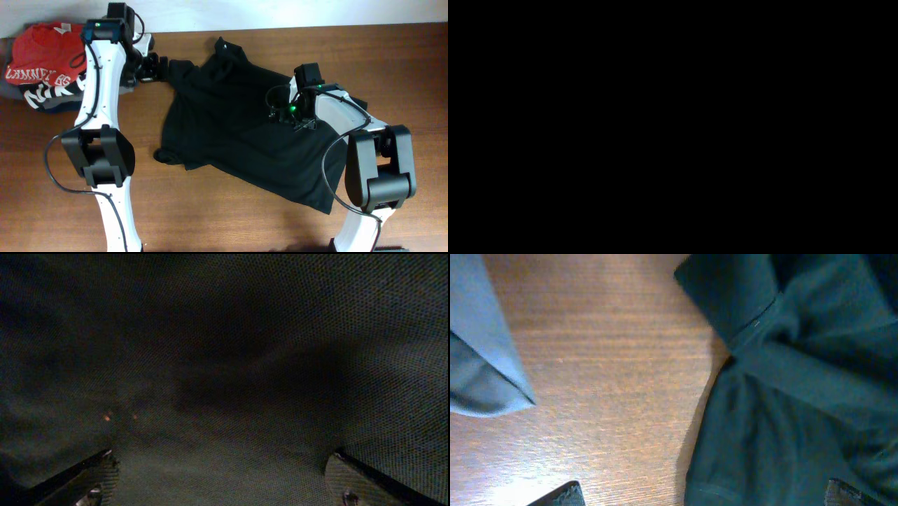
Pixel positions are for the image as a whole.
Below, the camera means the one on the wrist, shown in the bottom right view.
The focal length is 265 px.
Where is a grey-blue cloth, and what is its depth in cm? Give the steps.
Location: (478, 360)
Edge pixels: (491, 283), (491, 417)
Span in pixels = 417 − 283 = 134 px
Real span ≈ 6.3 cm
Distance = focal length × real span ÷ span in pixels = 265 × 6.3 ÷ 134 = 12.5 cm
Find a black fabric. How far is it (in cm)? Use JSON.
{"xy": [819, 400], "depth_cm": 24.0}
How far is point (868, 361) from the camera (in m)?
0.236
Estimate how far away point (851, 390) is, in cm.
23.3
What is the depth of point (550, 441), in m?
0.208
